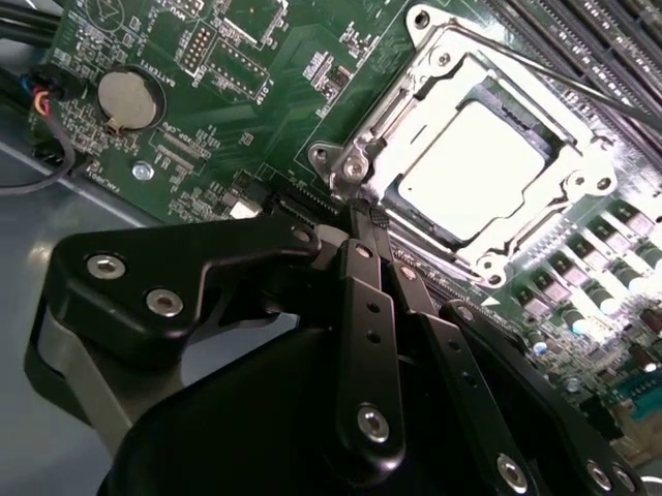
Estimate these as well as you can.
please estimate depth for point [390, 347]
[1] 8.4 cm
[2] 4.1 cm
1
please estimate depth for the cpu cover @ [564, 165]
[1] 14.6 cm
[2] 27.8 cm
1
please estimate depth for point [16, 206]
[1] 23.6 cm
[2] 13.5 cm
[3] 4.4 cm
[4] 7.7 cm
2
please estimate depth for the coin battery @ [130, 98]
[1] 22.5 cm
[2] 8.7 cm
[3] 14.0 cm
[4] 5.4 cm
3
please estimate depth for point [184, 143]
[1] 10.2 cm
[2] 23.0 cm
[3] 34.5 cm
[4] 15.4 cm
4
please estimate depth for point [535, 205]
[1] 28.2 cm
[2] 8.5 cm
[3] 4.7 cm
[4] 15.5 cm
4
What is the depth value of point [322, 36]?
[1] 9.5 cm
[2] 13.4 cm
2
